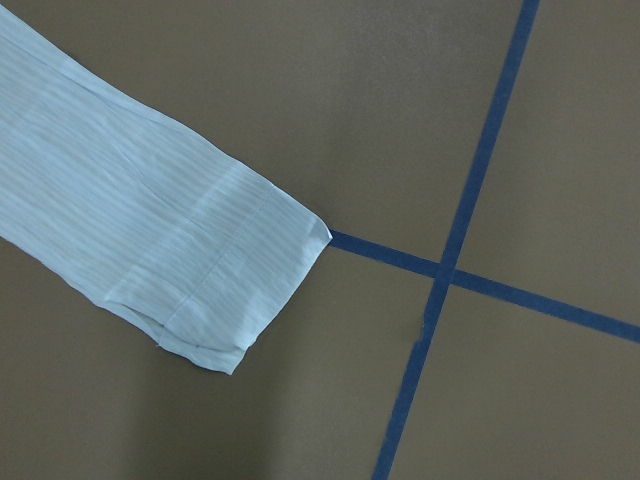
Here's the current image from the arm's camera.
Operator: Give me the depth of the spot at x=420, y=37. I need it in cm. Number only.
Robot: 29
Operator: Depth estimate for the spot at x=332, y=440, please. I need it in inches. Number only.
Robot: 11
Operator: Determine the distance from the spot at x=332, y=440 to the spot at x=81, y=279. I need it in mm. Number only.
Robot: 187
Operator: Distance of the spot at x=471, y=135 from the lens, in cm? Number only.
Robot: 29
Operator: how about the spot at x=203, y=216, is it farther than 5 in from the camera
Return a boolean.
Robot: True
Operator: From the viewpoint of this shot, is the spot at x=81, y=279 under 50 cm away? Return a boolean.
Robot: True
